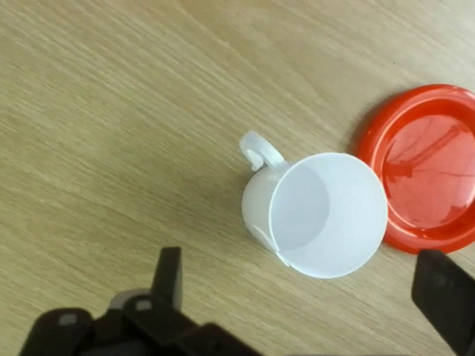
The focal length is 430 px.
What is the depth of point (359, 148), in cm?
32.4
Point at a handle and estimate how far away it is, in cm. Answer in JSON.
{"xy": [261, 153], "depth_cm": 24.2}
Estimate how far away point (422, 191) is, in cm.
33.7
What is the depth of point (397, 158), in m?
0.331
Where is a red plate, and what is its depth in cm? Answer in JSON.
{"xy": [435, 150], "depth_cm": 33.6}
